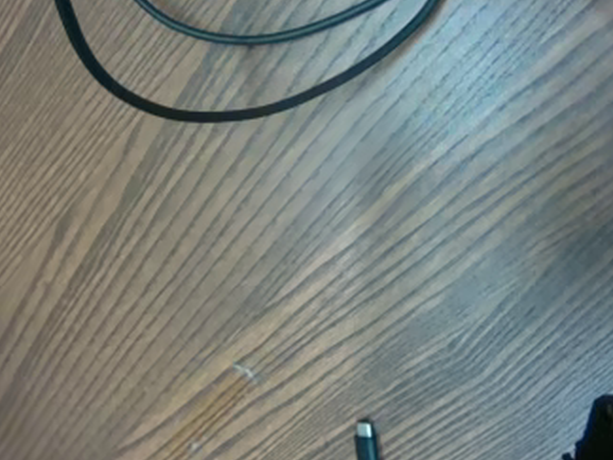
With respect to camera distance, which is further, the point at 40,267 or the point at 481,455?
the point at 40,267

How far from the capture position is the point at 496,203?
0.907 ft

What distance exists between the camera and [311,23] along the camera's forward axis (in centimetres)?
28.9

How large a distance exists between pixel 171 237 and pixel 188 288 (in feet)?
0.096

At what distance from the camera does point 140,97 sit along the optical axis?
323mm

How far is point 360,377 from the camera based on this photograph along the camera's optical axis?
0.311 metres

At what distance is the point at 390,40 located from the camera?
277 mm

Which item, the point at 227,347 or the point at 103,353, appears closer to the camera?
the point at 227,347

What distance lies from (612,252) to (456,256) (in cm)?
6.5

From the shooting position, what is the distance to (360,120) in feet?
0.950

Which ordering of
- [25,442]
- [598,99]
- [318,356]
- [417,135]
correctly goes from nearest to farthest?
[598,99]
[417,135]
[318,356]
[25,442]

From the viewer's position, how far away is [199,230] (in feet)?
1.069

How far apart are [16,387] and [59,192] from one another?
0.434 feet

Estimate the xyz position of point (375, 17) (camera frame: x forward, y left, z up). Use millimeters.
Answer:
(279, -32, 98)

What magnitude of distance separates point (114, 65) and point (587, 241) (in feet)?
0.825

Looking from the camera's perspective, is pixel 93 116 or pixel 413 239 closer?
pixel 413 239

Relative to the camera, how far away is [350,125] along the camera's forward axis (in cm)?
29.1

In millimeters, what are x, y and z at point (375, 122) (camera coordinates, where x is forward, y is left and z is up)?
(287, -32, 51)

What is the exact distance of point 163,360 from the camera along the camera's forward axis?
0.347 m

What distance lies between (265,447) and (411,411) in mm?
84

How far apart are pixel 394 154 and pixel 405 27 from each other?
5.8 centimetres

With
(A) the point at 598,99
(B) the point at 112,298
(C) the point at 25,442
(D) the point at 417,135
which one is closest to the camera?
(A) the point at 598,99

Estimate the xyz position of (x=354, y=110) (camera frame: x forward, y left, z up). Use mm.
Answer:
(289, -23, 57)
